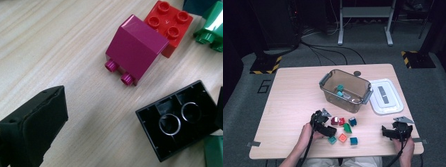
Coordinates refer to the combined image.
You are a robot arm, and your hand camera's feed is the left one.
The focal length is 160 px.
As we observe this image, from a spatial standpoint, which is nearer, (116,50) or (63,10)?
(116,50)

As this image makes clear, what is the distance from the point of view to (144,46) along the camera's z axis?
0.10m

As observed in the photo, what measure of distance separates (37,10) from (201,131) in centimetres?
16.5

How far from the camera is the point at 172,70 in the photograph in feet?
0.41

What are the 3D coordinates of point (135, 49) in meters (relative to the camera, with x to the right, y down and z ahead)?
(0.016, -0.022, 0.101)

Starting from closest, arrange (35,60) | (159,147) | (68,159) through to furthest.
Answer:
1. (159,147)
2. (68,159)
3. (35,60)

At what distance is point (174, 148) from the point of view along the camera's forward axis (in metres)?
0.09

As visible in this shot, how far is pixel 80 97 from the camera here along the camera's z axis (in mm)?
122

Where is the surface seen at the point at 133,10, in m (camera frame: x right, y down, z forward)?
(0.020, -0.068, 0.142)

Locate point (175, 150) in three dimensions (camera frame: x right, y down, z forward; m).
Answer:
(0.037, 0.039, 0.086)

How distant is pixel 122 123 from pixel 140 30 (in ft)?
0.22

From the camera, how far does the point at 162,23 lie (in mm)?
115

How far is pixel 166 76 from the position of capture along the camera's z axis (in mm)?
122

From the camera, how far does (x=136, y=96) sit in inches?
4.70

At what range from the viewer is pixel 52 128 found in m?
0.08

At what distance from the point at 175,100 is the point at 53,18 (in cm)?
12.6

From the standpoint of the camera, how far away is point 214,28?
10.1cm

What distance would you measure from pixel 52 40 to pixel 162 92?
4.00 inches

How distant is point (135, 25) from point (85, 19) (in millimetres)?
60

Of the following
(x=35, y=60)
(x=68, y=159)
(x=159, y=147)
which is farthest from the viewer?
(x=35, y=60)

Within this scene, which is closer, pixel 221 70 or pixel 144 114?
pixel 144 114

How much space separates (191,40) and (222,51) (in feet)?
0.09
